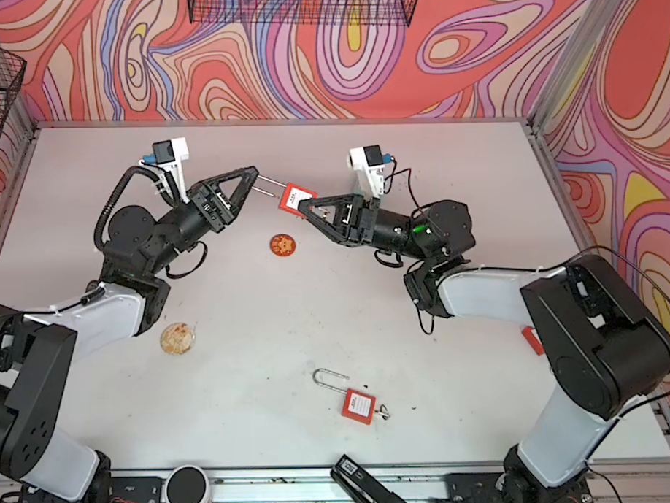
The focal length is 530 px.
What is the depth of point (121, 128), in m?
1.271
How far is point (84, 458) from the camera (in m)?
0.629
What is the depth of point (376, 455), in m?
0.794
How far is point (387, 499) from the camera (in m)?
0.703
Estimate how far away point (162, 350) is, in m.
0.890
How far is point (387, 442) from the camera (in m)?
0.810
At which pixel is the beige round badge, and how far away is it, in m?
(176, 339), 0.898 m
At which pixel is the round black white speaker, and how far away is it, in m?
(187, 488), 0.714 m
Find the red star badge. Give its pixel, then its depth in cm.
(283, 245), 102.3 cm
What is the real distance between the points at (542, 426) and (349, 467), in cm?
26.9
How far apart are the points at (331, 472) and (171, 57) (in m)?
0.832
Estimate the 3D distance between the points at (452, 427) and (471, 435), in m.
0.030
